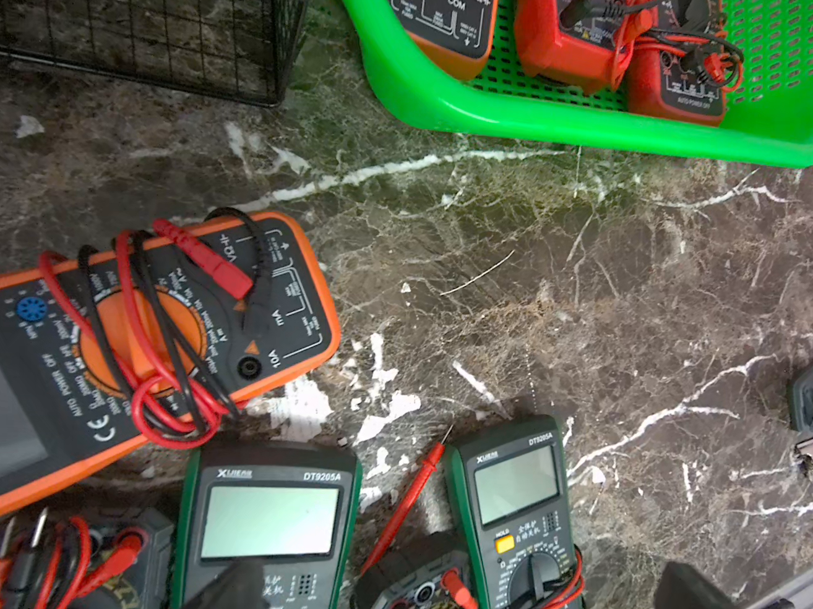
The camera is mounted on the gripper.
Q: Would you be wrong to say the orange multimeter seen at (x=5, y=408) is in neither the centre nor the right of the picture?
A: No
Q: When the orange multimeter seen at (x=5, y=408) is dragged toward the photo's centre, which side of it trails, left or right?
A: Left
Q: After a quarter turn clockwise of the image, which of the green-edged multimeter seen at (x=269, y=503) or the orange multimeter seen at (x=5, y=408) lies closer to the right edge?
A: The orange multimeter
